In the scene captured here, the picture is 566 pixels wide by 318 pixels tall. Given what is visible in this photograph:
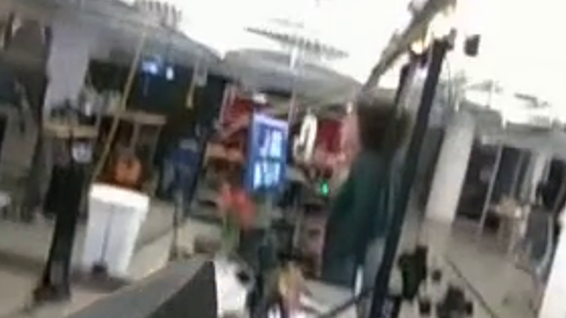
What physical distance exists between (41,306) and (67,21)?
91.31 inches

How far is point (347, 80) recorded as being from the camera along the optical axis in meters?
4.920

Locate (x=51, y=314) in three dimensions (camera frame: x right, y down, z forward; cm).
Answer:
(-132.5, 91.1, 400.0)

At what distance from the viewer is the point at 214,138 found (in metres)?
5.104

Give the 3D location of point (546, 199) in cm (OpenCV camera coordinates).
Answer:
(187.8, 28.8, 447.5)

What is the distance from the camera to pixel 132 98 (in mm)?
5234

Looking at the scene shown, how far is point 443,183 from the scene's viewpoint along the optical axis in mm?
4667

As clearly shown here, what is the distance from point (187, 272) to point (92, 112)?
213.34 inches

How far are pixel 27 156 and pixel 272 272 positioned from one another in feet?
12.442

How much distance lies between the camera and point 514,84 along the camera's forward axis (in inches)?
178.11

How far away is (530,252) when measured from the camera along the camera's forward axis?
448.6 cm

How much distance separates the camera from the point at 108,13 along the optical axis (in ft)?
17.202

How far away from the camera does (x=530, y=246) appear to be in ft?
14.731

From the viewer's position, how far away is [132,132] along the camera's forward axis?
5244 millimetres

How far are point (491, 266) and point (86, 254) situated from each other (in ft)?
9.254

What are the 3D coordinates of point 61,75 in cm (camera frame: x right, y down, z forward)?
(-167.2, -63.5, 533.9)
